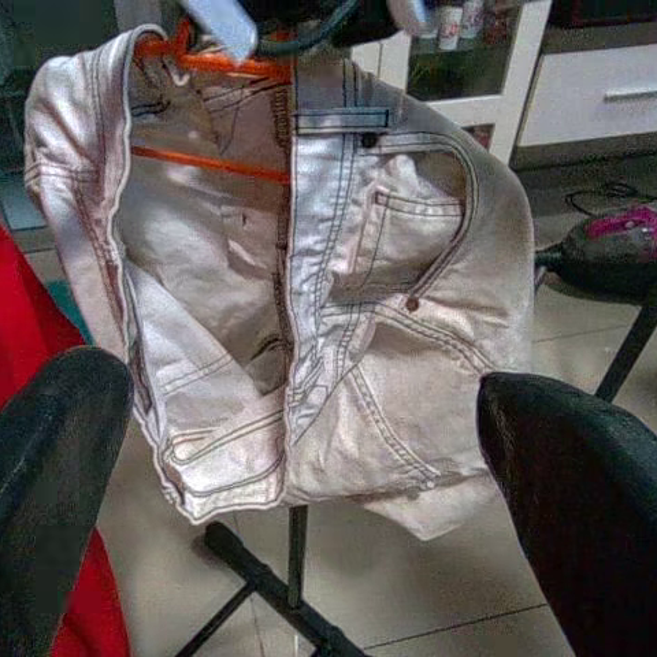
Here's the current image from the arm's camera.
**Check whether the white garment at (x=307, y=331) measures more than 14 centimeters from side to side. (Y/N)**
Y

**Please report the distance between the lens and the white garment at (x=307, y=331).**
approx. 34.7 centimeters

